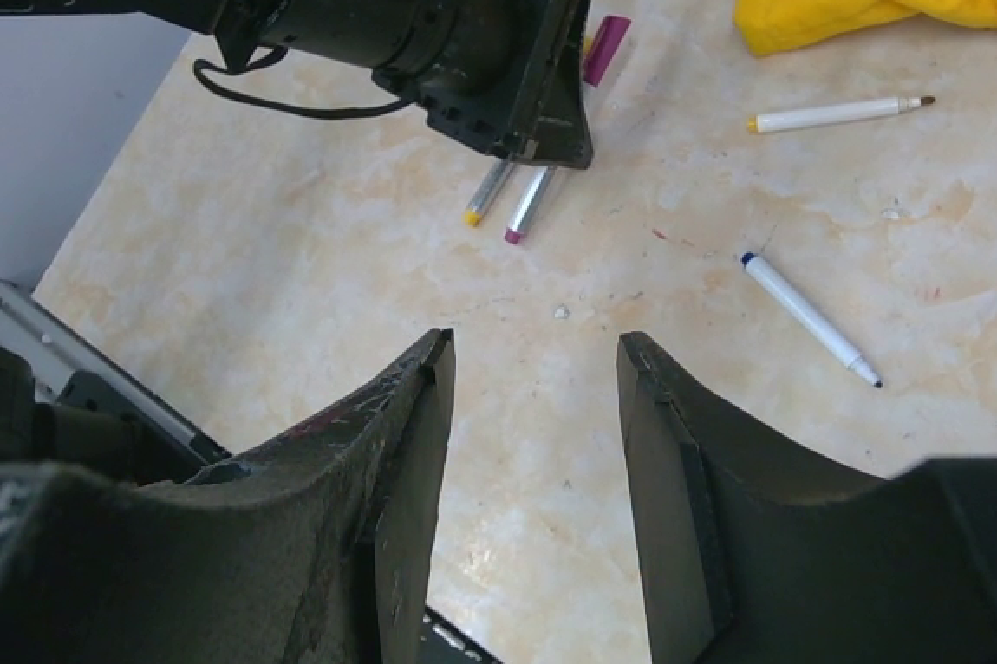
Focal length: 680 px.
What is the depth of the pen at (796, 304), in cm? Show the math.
Actual size: about 8.4 cm
Edges: (745, 255), (881, 386)
Size in pixels = sqrt((881 - 745)^2 + (386 - 255)^2) = 189 px
Distance from the camera = focal length * actual size / size in pixels = 680 * 8.4 / 189 = 30.2 cm
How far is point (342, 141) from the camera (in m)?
0.503
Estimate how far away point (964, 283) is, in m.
0.292
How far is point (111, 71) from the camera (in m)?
0.665
